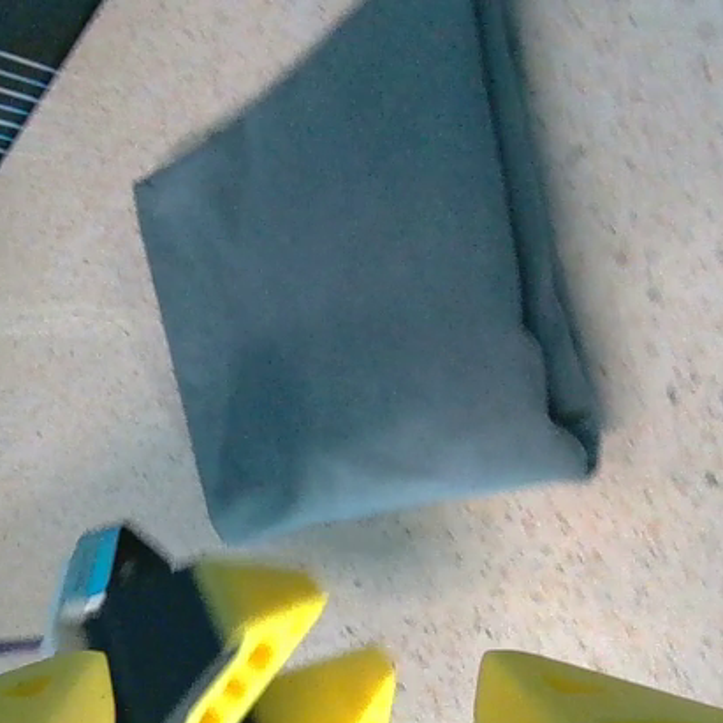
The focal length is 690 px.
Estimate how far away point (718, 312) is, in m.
0.228
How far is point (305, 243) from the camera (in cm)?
31.9
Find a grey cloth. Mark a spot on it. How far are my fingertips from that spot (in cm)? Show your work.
Where the fingertips would meet: at (292, 685), depth ≈ 9.3 cm
Grey cloth: at (352, 255), depth ≈ 29.7 cm
Forward = object depth - fingertip depth = 29.7 - 9.3 = 20.4 cm
Right of the fingertips ≈ 2.9 cm
Down from the fingertips ≈ -10.9 cm
Total distance = √(forward² + right² + down²) = √(20.4² + 2.9² + (-10.9)²) = 23.3 cm
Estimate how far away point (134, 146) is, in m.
0.462
